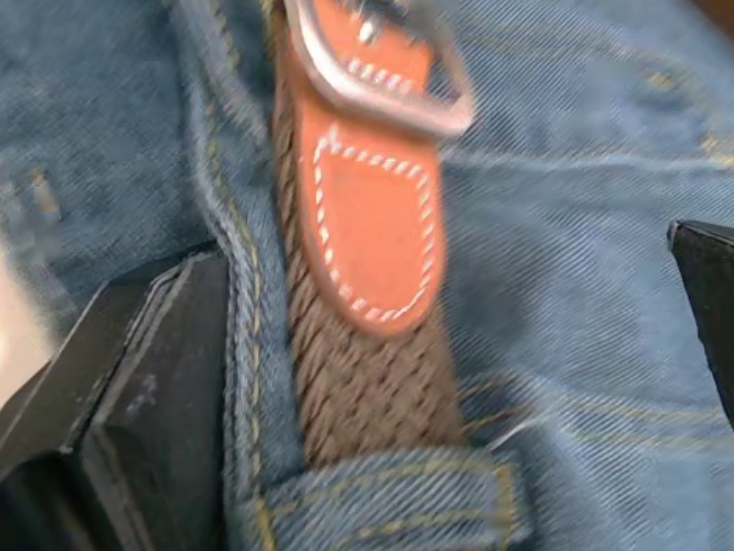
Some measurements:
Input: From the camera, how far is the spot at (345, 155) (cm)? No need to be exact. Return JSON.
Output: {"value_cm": 9}
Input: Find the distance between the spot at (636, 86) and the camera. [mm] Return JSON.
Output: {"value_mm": 153}
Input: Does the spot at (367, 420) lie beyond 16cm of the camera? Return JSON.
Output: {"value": false}
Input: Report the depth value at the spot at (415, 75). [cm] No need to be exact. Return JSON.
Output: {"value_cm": 11}
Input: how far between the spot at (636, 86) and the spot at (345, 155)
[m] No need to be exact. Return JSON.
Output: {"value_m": 0.10}
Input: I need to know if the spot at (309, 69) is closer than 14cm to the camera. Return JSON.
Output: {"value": true}
